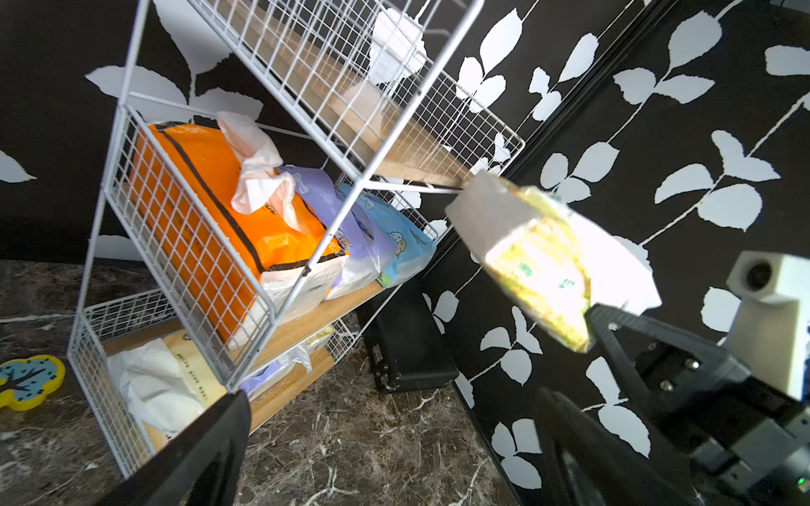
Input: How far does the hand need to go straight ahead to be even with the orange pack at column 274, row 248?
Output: About 10.5 cm, forward only.
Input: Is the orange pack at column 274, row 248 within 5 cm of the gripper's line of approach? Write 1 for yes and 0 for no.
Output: 0
